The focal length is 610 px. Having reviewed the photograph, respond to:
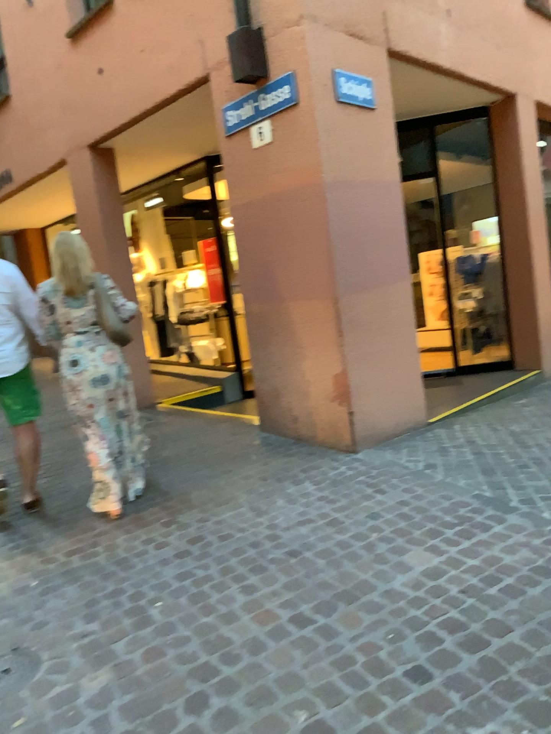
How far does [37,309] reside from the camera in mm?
3578

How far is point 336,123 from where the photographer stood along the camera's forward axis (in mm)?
4309

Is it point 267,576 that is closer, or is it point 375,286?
point 267,576

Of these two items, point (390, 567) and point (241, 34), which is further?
point (241, 34)

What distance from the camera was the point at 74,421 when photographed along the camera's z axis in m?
3.68

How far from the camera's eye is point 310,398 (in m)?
4.28

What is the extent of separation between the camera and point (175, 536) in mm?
3129

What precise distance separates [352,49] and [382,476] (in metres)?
3.08

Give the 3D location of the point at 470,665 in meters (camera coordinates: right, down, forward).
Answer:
(0.62, 0.96, 1.93)

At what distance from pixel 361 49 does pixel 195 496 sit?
3436 millimetres

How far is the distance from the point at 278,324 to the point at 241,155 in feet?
4.05

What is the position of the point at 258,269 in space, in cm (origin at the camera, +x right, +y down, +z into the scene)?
(-12, -65, 446)

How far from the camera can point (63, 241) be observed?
3533 mm

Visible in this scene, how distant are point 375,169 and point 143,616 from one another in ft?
11.3

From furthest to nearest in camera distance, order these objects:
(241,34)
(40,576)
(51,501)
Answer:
1. (241,34)
2. (51,501)
3. (40,576)

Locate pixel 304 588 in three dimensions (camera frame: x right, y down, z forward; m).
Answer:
(0.12, 0.93, 2.49)

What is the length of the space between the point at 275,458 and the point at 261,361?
31.1 inches

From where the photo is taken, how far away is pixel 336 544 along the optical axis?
9.30 feet

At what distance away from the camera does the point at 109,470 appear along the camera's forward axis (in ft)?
11.5

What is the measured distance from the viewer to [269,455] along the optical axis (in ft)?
14.0

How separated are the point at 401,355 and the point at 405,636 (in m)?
2.89

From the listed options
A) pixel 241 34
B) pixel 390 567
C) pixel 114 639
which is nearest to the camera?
pixel 114 639

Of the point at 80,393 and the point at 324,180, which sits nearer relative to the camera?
the point at 80,393
